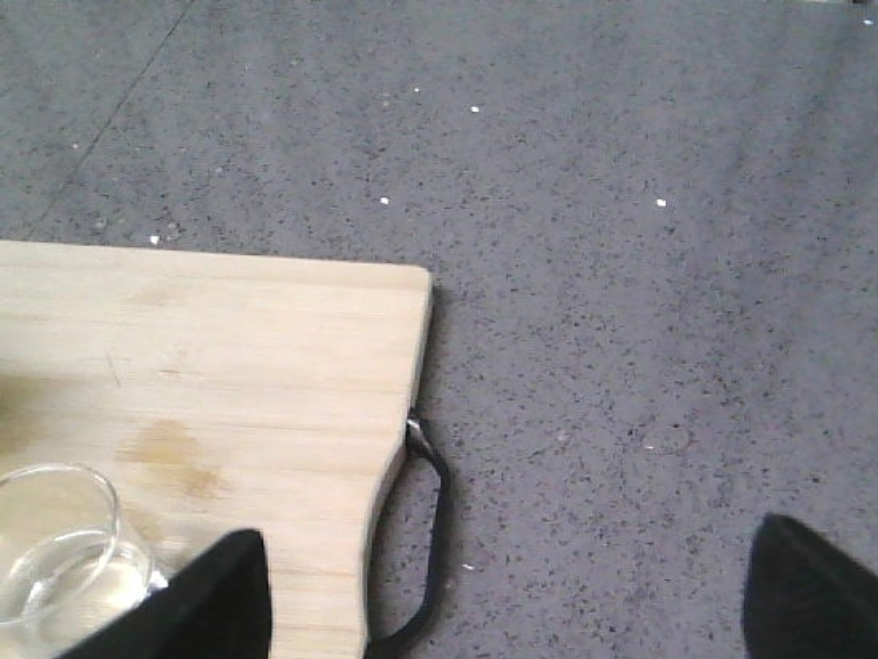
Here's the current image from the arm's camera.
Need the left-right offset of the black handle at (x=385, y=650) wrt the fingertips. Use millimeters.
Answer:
left 43 mm
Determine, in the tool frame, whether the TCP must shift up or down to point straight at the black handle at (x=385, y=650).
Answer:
down
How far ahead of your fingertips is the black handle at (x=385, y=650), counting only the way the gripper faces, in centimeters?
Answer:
11.6 cm
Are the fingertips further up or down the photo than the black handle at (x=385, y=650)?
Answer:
up
